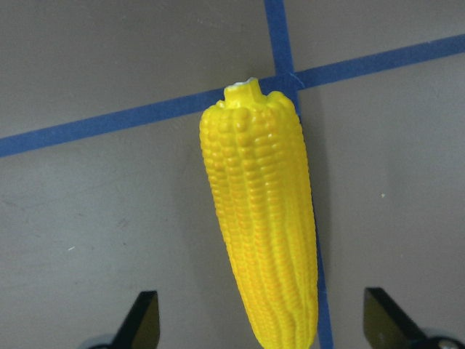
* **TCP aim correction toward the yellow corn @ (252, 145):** left by 0.004 m, up by 0.072 m
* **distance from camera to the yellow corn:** 0.148 m
